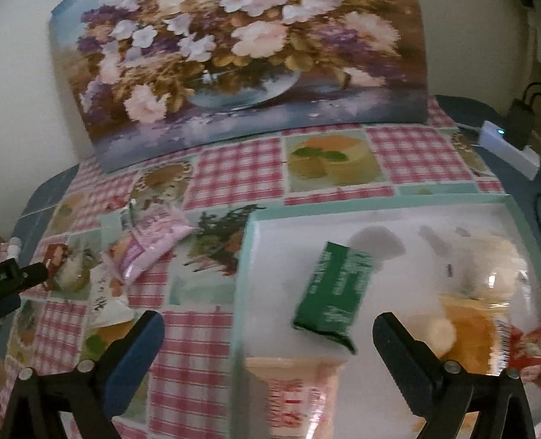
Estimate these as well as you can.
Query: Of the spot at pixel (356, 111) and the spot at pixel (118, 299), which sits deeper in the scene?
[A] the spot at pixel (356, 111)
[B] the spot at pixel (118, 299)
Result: A
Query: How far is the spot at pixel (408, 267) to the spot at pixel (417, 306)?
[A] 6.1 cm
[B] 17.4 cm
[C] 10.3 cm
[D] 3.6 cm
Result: D
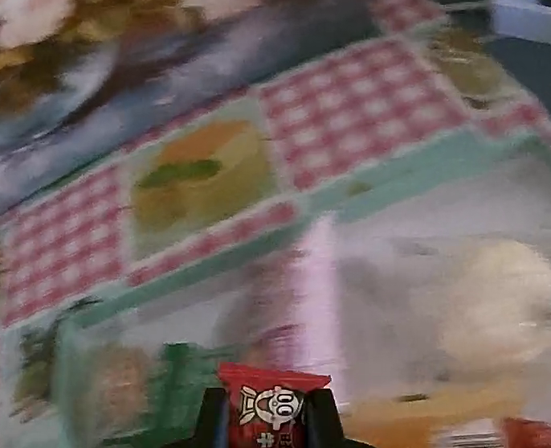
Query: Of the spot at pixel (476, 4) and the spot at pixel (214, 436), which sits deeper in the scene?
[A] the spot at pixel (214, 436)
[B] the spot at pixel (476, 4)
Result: B
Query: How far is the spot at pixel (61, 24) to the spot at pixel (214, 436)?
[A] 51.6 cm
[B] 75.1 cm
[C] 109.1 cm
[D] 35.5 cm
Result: D
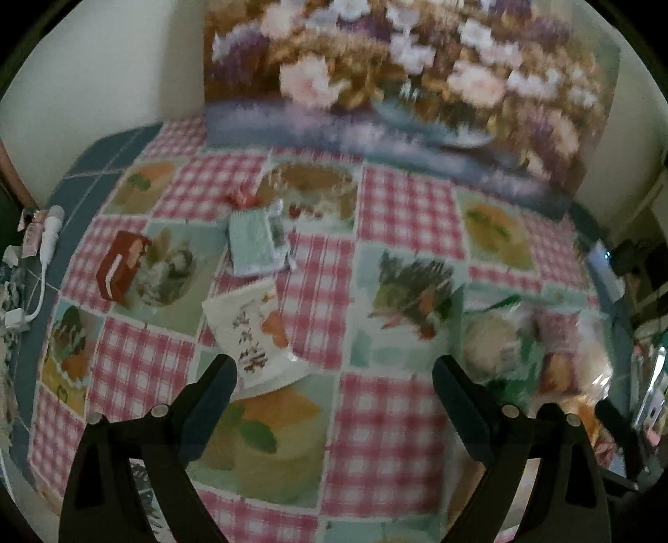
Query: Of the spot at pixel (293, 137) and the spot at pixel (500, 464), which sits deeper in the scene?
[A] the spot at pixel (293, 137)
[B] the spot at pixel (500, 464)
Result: A
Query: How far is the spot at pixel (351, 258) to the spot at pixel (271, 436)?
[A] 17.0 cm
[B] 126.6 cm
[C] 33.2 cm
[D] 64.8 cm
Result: A
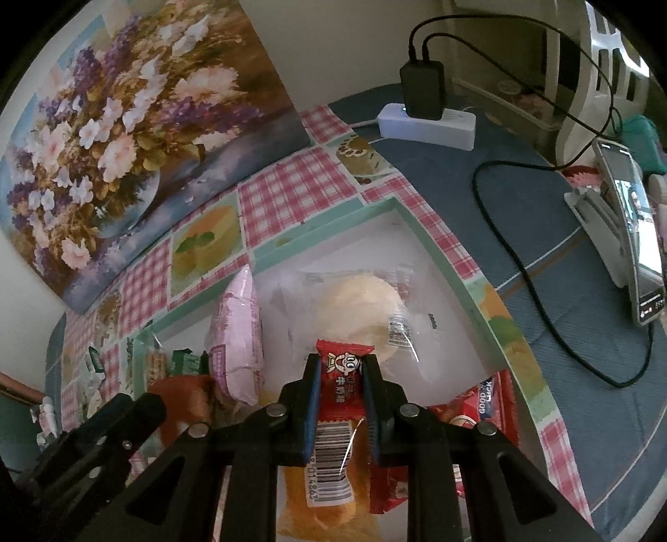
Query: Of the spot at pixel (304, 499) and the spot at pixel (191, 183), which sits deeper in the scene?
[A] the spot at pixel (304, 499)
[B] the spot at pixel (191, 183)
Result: B
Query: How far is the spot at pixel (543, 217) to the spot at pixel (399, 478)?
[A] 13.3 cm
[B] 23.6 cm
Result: B
